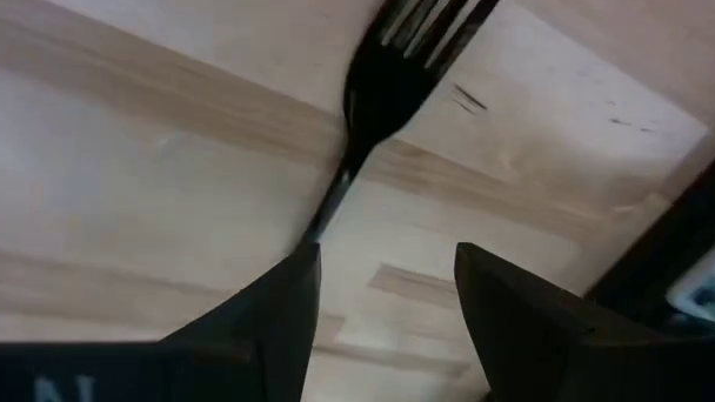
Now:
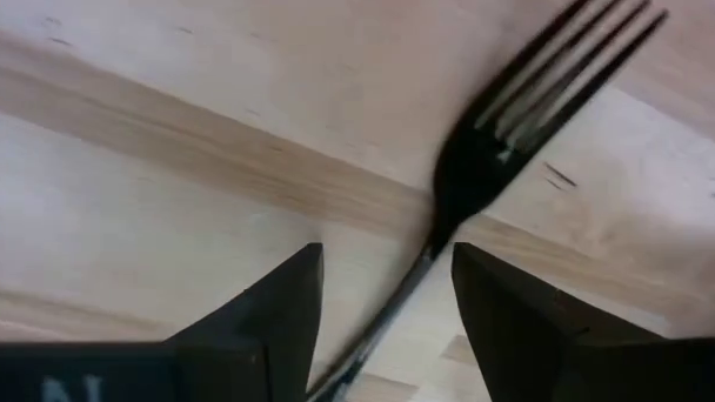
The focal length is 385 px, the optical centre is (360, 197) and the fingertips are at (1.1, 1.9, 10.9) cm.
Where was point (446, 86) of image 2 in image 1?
out of view
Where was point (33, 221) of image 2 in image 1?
out of view
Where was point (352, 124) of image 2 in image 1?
[258, 40]
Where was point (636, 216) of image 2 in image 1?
[544, 142]
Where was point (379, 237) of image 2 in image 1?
[293, 162]
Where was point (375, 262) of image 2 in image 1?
[290, 187]
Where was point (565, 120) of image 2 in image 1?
[470, 37]
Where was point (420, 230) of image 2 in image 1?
[333, 154]
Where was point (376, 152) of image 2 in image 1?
[287, 72]
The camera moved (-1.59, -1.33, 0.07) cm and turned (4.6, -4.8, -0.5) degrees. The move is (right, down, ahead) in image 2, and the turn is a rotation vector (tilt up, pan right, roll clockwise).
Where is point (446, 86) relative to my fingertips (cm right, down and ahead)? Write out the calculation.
Same point in image 1: out of view, so can't triangulate
Depth ≈ 9.8 cm
Right of the camera = (x - centre x) × depth / focal length = (446 - 360) × 9.8 / 385 = 2.2 cm
Down from the camera = (y - centre y) × depth / focal length = (86 - 197) × 9.8 / 385 = -2.8 cm
Offset = (right, down, depth) - fingertips = (2.2, -2.8, 9.8) - (1.1, 1.9, 10.9) = (1.1, -4.7, -1.1) cm
Would closing now pinch that exact spot? no
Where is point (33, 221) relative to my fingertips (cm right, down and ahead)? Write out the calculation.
Same point in image 1: out of view, so can't triangulate
Depth ≈ 11.4 cm
Right of the camera = (x - centre x) × depth / focal length = (33 - 360) × 11.4 / 385 = -9.7 cm
Down from the camera = (y - centre y) × depth / focal length = (221 - 197) × 11.4 / 385 = 0.7 cm
Offset = (right, down, depth) - fingertips = (-9.7, 0.7, 11.4) - (1.1, 1.9, 10.9) = (-10.8, -1.2, 0.5) cm
Would closing now pinch that exact spot? no
